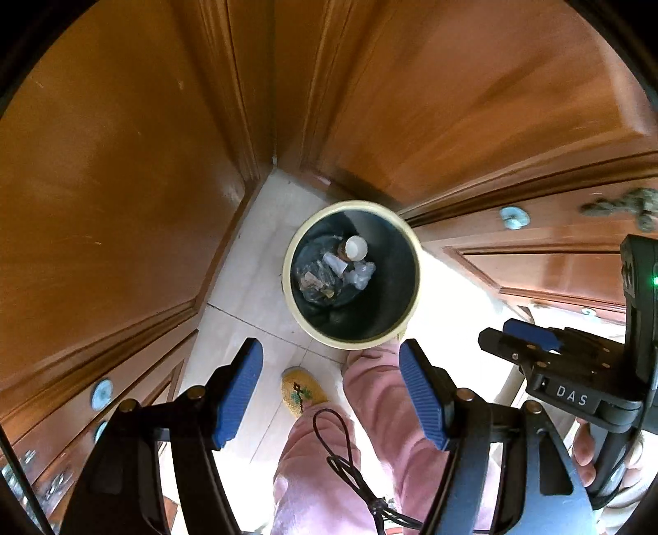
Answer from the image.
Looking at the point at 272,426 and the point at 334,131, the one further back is the point at 272,426.
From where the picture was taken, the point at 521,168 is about 17.4 cm away.
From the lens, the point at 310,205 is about 59.6 cm away.
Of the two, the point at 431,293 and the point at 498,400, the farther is the point at 498,400.
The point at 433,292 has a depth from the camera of 66.6 cm.
